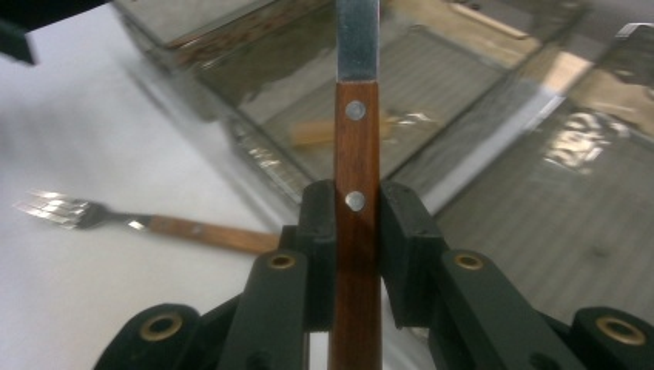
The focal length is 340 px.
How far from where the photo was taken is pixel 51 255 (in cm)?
24.2

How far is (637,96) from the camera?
0.263 metres

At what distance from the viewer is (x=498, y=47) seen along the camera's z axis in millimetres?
324

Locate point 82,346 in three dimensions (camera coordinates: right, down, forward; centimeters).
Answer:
(-15.1, 9.9, 20.6)

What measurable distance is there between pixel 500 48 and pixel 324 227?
334 mm

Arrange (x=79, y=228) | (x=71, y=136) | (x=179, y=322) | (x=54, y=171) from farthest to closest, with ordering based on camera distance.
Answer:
(x=71, y=136), (x=54, y=171), (x=79, y=228), (x=179, y=322)

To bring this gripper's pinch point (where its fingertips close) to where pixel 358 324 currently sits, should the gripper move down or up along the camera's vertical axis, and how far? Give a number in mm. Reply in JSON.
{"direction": "down", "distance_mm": 28}

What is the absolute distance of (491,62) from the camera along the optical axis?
0.333 metres

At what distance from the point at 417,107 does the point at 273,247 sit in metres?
0.181

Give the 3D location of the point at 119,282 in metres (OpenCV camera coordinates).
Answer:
(-0.142, 0.067, 0.228)

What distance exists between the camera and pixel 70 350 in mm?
205

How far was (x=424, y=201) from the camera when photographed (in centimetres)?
24.9

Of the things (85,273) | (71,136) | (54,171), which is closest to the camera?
(85,273)

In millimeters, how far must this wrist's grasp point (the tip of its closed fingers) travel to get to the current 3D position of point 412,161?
79

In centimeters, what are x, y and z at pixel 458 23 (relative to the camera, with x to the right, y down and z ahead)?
(13.7, -16.7, 34.3)

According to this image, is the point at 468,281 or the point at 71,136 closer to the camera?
the point at 468,281

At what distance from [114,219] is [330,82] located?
223 millimetres

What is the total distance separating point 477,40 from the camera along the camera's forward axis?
0.337m

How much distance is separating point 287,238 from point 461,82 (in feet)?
0.964

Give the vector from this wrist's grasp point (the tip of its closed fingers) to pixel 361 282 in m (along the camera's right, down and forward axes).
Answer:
(0.000, 0.017, -0.025)

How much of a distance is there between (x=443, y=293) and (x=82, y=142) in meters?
0.348

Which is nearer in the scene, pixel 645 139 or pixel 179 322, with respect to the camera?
pixel 179 322

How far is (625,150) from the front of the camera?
0.265 metres

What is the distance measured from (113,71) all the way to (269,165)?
255 millimetres

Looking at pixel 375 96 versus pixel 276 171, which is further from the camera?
pixel 276 171

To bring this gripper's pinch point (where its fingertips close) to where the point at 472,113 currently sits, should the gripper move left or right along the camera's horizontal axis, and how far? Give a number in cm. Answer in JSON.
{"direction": "right", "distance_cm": 8.1}

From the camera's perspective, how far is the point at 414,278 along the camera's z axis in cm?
7.2
